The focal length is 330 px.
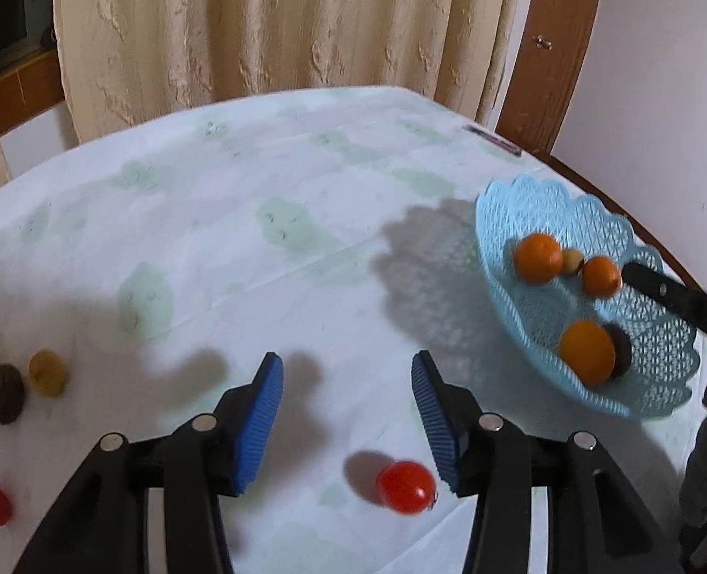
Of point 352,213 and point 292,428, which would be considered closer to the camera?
point 292,428

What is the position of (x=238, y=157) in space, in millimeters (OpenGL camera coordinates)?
(-121, 136, -312)

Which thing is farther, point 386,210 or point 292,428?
point 386,210

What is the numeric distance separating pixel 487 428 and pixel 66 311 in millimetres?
259

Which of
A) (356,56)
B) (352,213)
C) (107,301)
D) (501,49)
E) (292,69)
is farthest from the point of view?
(501,49)

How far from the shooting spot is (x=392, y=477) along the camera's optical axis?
0.415 ft

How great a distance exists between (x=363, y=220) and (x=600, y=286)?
0.672 ft

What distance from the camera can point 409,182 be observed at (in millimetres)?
312

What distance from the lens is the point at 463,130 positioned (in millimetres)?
437

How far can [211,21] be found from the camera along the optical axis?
17.13 inches

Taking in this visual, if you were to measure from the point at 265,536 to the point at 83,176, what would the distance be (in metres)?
0.39

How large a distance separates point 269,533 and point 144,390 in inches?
3.98

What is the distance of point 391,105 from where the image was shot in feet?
1.52

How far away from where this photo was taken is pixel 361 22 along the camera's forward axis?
61.0 centimetres

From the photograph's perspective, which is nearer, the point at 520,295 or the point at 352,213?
the point at 520,295

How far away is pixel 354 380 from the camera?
0.567ft

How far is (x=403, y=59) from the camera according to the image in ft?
2.35

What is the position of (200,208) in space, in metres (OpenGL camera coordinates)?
(-0.129, 0.066, -0.252)

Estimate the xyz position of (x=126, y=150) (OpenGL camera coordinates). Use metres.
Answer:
(-0.266, 0.158, -0.293)

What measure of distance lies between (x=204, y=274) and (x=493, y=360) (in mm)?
197

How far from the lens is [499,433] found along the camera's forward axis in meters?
0.07

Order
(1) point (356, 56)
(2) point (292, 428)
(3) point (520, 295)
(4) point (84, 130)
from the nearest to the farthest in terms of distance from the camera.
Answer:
(2) point (292, 428)
(3) point (520, 295)
(4) point (84, 130)
(1) point (356, 56)

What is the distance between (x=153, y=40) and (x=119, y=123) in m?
0.18
